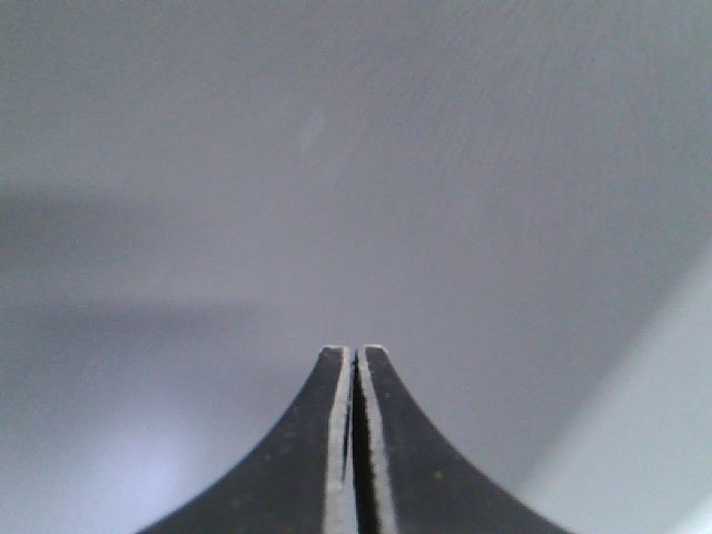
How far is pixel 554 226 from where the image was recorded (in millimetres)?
217

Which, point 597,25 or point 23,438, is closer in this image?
point 597,25

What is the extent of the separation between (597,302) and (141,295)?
188 millimetres

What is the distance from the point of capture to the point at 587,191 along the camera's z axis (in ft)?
0.697

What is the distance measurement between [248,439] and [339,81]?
195 millimetres

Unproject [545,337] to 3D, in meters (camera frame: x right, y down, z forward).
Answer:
(0.077, 0.037, 0.239)

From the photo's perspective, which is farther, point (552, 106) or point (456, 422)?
point (456, 422)

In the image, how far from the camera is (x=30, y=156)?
0.196 m

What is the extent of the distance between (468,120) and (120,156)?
126 millimetres

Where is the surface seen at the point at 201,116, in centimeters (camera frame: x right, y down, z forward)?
(-5.7, -4.7, 19.2)

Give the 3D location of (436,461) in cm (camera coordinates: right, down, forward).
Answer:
(1.0, 2.9, 7.6)

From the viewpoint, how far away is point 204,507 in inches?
2.45

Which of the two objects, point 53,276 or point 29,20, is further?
point 53,276

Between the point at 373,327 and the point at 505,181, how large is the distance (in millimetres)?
80

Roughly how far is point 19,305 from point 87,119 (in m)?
0.081

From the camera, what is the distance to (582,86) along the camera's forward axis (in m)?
0.198

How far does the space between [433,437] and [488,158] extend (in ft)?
0.464

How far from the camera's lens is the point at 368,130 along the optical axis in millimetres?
197

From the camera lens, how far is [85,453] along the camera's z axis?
0.246m

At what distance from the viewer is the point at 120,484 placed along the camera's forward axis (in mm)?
252

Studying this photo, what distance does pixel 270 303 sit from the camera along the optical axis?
227 mm
